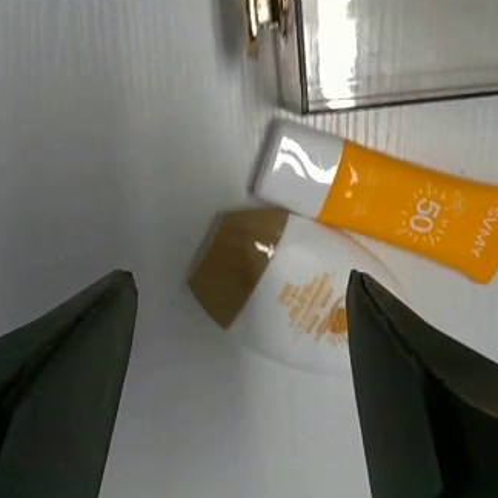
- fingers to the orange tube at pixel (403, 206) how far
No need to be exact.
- 5 inches.
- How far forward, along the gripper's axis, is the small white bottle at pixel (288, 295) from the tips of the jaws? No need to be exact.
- 2 inches.
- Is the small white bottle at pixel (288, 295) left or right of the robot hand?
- Right.
